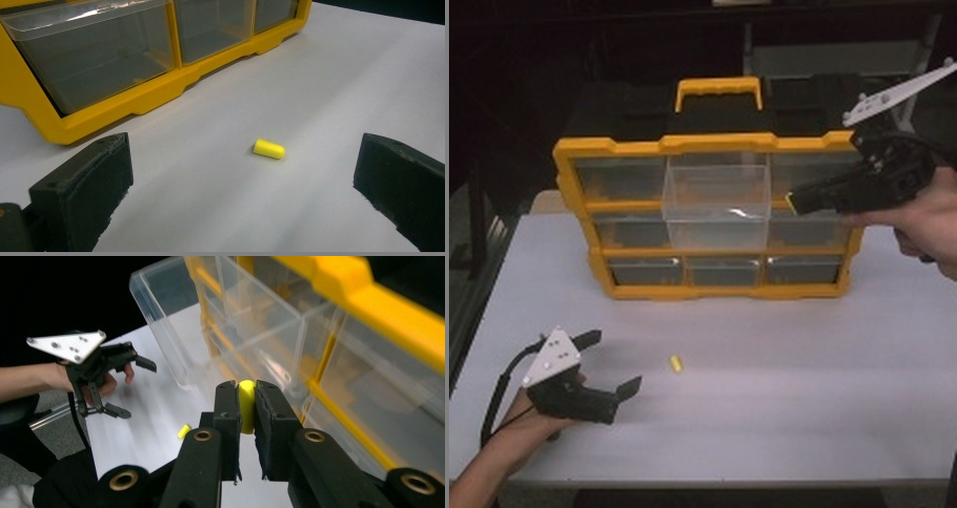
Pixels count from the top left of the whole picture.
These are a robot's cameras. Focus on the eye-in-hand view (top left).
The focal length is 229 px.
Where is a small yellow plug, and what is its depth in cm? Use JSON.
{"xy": [269, 148], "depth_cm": 18.6}
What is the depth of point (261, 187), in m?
0.171
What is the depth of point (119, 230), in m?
0.147
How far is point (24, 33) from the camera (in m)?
0.137
